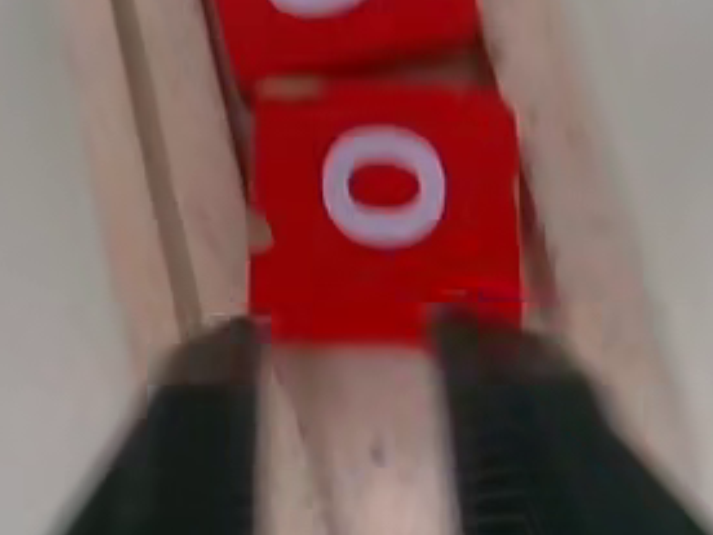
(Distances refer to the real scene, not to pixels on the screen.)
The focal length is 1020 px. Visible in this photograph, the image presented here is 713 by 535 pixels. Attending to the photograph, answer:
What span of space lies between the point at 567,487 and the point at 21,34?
0.327ft

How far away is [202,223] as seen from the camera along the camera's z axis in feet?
0.40

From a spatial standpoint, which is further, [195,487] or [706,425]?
[706,425]

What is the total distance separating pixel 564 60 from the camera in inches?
4.97

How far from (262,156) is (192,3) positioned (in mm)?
25

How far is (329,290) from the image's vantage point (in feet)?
0.35

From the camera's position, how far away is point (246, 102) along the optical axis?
0.393ft

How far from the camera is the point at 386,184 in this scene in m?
0.11

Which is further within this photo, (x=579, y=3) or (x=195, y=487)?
(x=579, y=3)

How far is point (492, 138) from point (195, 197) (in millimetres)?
36

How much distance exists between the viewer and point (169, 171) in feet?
0.40

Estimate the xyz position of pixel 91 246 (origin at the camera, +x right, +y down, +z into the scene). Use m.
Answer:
(-0.034, -0.003, 0.130)

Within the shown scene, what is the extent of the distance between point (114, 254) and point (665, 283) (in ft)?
0.22

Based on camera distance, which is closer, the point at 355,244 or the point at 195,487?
the point at 195,487

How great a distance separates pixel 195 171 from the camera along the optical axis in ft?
0.40

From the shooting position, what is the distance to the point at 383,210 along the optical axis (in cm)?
11.1

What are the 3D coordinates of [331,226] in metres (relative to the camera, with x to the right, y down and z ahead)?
(-0.003, -0.005, 0.111)

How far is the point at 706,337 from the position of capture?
0.12 m

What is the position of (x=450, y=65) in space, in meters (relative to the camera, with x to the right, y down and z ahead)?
(0.011, -0.024, 0.122)

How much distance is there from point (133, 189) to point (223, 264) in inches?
0.60

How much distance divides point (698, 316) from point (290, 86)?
0.184ft
